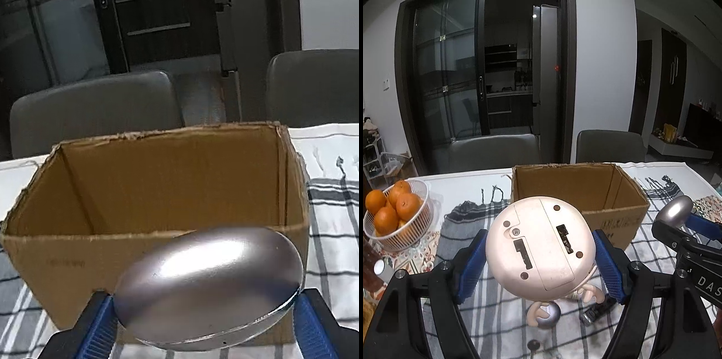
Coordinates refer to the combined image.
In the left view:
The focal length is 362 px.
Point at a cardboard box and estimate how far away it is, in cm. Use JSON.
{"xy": [164, 210], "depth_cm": 39.8}
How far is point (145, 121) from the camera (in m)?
0.64
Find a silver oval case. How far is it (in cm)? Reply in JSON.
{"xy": [208, 287], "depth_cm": 9.8}
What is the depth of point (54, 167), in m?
0.34
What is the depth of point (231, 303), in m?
0.10
